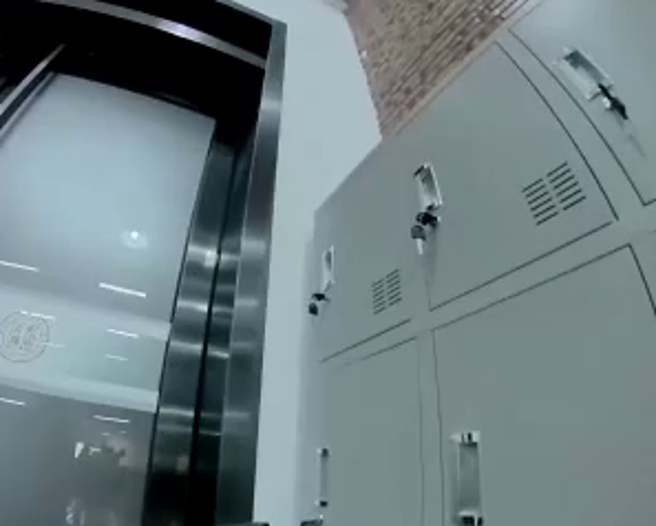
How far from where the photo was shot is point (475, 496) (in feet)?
0.966

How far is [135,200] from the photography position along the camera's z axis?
0.938 m

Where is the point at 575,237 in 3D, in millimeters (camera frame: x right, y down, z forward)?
(268, -41, 337)

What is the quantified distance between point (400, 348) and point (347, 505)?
265mm

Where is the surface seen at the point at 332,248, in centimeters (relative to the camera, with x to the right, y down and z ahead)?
(1.0, -3.4, 78.6)

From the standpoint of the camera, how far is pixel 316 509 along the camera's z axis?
1.571ft

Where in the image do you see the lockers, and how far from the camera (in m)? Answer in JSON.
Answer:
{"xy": [575, 376], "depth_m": 0.279}

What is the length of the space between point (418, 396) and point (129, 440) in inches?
24.59

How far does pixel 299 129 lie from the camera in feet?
3.979

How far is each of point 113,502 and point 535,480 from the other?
30.05 inches

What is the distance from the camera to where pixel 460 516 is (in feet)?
0.964

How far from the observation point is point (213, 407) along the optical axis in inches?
23.87

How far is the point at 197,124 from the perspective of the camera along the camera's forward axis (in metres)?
1.270

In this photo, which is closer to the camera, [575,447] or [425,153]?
[575,447]

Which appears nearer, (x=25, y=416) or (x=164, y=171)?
(x=25, y=416)

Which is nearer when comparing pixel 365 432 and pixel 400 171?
pixel 365 432

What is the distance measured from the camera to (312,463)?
543 mm

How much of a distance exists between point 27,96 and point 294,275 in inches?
45.90
